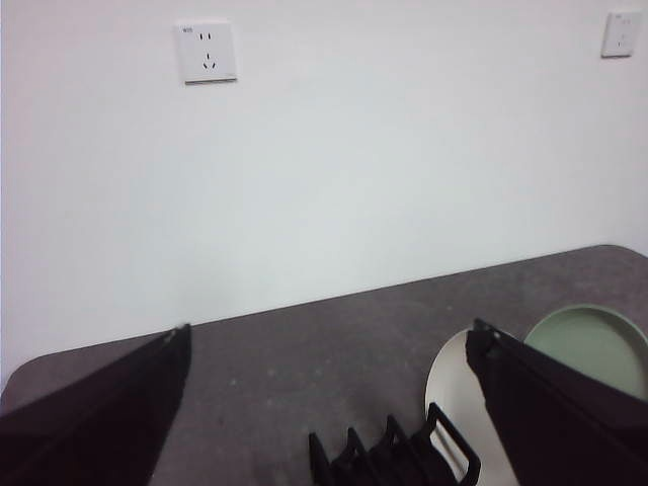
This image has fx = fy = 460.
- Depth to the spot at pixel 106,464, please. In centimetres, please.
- About 9.0 centimetres
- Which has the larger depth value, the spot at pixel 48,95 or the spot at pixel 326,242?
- The spot at pixel 326,242
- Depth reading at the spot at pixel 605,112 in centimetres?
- About 101.8 centimetres
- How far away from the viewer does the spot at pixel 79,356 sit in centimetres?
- About 85.5 centimetres
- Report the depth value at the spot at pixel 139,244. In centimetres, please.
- About 83.7 centimetres
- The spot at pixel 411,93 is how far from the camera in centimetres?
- About 87.1 centimetres
